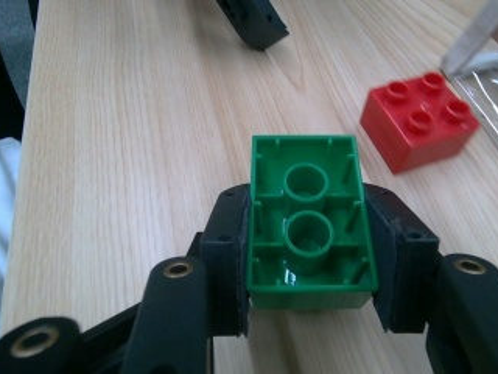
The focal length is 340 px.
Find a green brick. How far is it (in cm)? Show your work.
Location: (312, 173)
Endpoints: (312, 136), (312, 307)
Size in pixels = 307 - 136 = 171 px
Actual size: about 4.5 cm
Depth = focal length * actual size / size in pixels = 340 * 4.5 / 171 = 8.9 cm
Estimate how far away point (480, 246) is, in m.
0.120
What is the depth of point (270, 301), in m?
0.079
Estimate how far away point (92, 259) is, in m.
0.117
